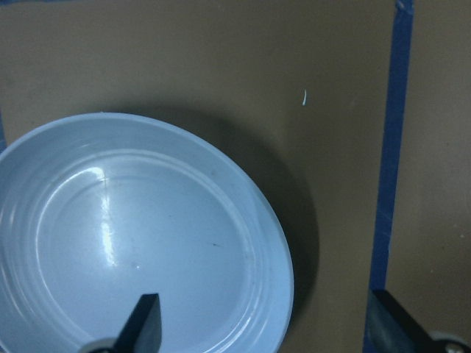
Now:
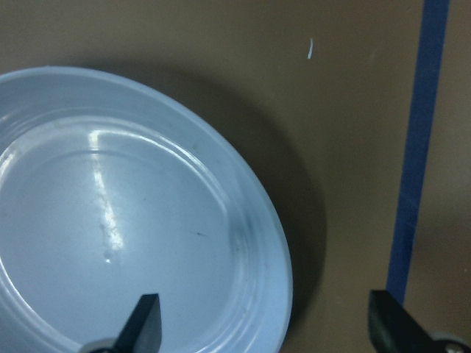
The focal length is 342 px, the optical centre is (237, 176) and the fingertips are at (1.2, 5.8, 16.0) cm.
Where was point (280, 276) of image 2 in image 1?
[283, 278]
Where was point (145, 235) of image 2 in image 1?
[168, 246]
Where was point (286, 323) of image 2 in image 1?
[289, 317]
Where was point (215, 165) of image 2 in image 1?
[229, 187]
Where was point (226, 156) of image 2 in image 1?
[239, 181]
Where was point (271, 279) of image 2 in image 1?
[276, 282]
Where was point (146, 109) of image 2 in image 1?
[174, 144]
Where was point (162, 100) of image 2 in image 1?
[187, 136]
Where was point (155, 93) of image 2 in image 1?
[182, 131]
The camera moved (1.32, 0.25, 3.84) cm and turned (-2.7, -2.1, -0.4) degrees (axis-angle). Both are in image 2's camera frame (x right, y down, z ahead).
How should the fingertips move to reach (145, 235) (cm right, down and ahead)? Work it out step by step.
Match in image 1: (168, 246)
Lens distortion: small
With the camera's turn undone = (168, 246) rotated by (2.7, 2.1, 0.4) degrees = (181, 229)
Disparity in x = 181 - 145 = 36 px
Pixels from centre = 181 - 237 = -56 px
Depth = (focal length · move right - pixels from centre · move ahead) / disparity = (342 · 1.32 - (-56) · 3.84) / 36 = (451.44 - (-215.04)) / 36 = 666.48 / 36 = 18.5 cm
Right of the camera = (x - centre x) · depth / focal length = (145 - 237) · 18.5 / 342 = -5.0 cm
Down from the camera = (y - centre y) · depth / focal length = (235 - 176) · 18.5 / 342 = 3.2 cm
From the fingertips = (right, down, depth) - fingertips = (-5.0, 3.2, 18.5) - (1.2, 5.8, 16.0) = (-6.2, -2.6, 2.5) cm
Between the fingers? no
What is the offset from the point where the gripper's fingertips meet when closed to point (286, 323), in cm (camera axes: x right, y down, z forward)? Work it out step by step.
Match in image 1: (289, 317)
Lens distortion: small
With the camera's turn undone = (289, 317) rotated by (2.7, 2.1, 0.4) degrees = (300, 300)
Disparity in y = 300 - 323 = -23 px
Pixels from centre = 300 - 176 = 124 px
Depth = (focal length · move down - pixels from centre · move ahead) / disparity = (342 · 0.25 - 124 · 3.84) / (-23) = (85.5 - 476.16) / (-23) = -390.66 / (-23) = 17.0 cm
Right of the camera = (x - centre x) · depth / focal length = (286 - 237) · 17.0 / 342 = 2.4 cm
Down from the camera = (y - centre y) · depth / focal length = (323 - 176) · 17.0 / 342 = 7.3 cm
From the fingertips = (right, down, depth) - fingertips = (2.4, 7.3, 17.0) - (1.2, 5.8, 16.0) = (1.2, 1.5, 1.0) cm
Between the fingers? maybe
